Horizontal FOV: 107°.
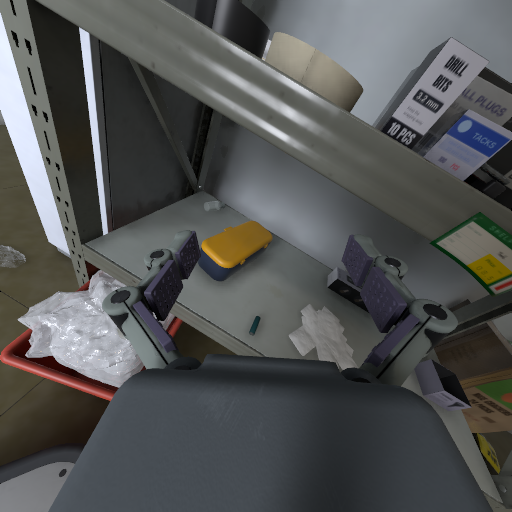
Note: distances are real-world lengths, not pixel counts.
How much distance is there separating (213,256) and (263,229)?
0.787 feet

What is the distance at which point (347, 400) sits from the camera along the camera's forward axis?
0.042 metres

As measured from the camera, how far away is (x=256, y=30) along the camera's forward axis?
0.920ft

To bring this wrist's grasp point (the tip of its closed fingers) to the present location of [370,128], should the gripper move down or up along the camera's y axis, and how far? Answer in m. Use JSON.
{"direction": "up", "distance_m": 0.103}

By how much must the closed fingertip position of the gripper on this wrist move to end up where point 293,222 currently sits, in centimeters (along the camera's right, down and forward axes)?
(16.5, -14.9, 75.1)

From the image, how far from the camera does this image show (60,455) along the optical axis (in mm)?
304

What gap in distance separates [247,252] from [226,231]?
9.2 centimetres

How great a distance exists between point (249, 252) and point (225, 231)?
0.314 ft

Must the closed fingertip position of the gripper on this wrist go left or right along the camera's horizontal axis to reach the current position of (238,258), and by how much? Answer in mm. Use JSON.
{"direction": "left", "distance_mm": 56}

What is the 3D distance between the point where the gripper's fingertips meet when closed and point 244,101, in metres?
0.152

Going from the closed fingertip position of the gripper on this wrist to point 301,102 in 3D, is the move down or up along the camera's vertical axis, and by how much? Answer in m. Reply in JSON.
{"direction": "up", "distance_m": 0.130}

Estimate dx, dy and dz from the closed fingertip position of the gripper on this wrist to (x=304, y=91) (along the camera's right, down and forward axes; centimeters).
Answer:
(3.2, -13.6, 2.7)

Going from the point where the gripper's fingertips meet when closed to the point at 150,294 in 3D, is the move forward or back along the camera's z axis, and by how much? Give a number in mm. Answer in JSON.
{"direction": "back", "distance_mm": 51}

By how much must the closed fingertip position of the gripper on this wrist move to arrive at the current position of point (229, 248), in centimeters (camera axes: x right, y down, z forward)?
(-8.2, -1.2, 37.1)

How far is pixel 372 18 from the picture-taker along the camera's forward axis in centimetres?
51.2

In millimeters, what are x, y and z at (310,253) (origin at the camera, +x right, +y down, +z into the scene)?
(271, -12, 946)

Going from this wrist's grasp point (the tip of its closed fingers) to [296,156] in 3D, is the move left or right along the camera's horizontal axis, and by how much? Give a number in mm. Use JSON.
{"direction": "right", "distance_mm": 31}

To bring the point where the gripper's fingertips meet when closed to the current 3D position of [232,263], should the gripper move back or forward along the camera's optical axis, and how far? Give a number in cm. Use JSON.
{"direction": "forward", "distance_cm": 34.0}

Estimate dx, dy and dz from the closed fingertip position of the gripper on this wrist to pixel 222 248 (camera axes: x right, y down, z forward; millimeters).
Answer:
(-98, -12, 359)

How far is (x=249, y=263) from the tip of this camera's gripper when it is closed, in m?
0.483
